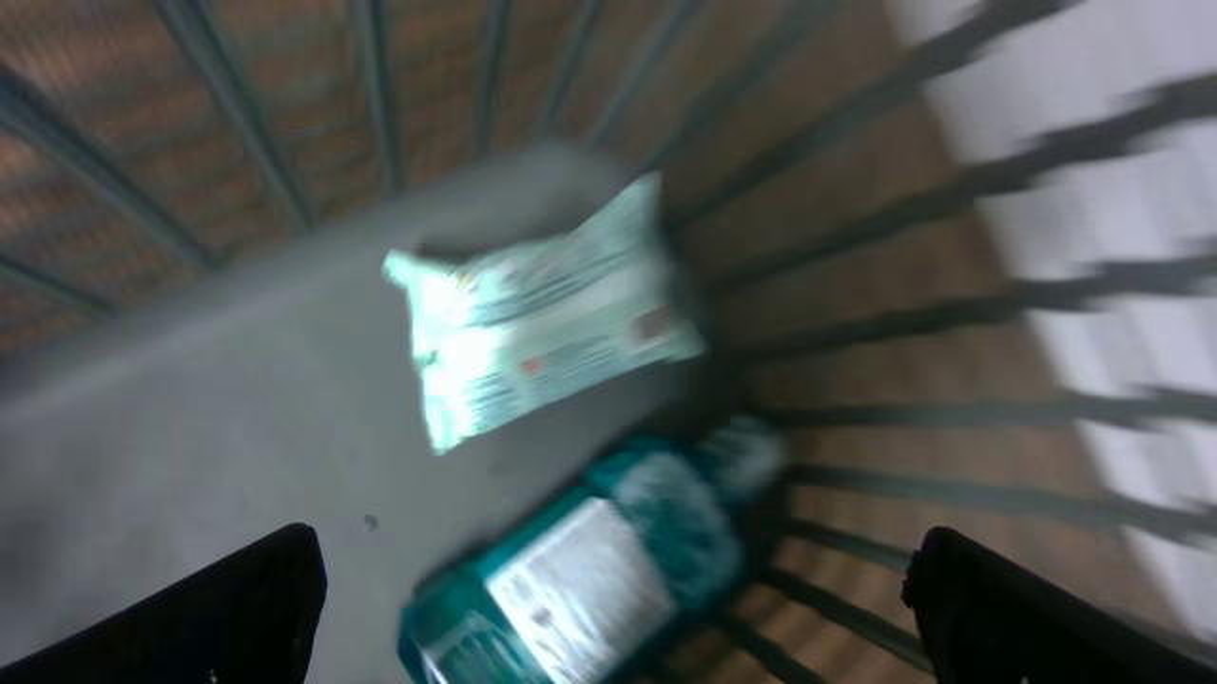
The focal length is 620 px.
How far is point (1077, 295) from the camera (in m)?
0.151
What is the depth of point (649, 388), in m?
0.292
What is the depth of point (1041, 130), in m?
0.138
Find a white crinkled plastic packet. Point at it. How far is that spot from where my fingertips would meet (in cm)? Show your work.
Where the fingertips would meet: pixel (606, 560), depth ≈ 9.5 cm
White crinkled plastic packet: pixel (546, 316), depth ≈ 26.3 cm
Forward = object depth - fingertip depth = 26.3 - 9.5 = 16.8 cm
Right of the fingertips ≈ -2.7 cm
Down from the fingertips ≈ -4.5 cm
Distance = √(forward² + right² + down²) = √(16.8² + (-2.7)² + (-4.5)²) = 17.6 cm
